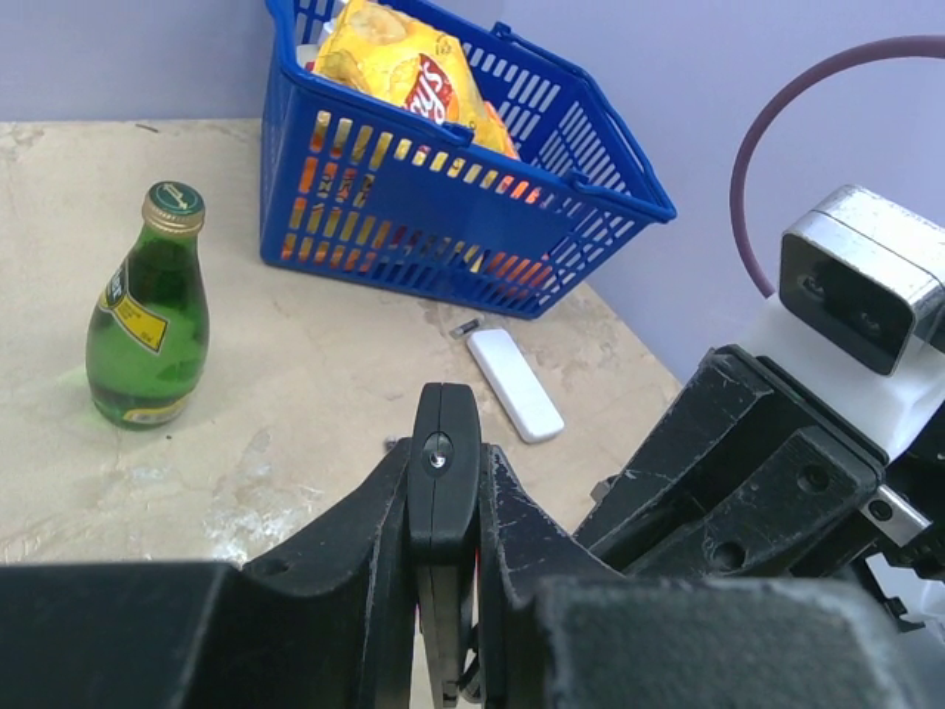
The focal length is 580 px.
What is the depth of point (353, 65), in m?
0.456
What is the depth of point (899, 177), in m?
0.598
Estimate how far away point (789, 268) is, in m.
0.169
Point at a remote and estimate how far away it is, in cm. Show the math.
Position in the image: (523, 398)
Opposite edges: (484, 332), (548, 439)
Apparent span = √((548 - 484)² + (439 - 332)²) = 125 px
Real span ≈ 13.4 cm
Distance from the camera = focal length · real span / apparent span = 580 · 13.4 / 125 = 62.2 cm
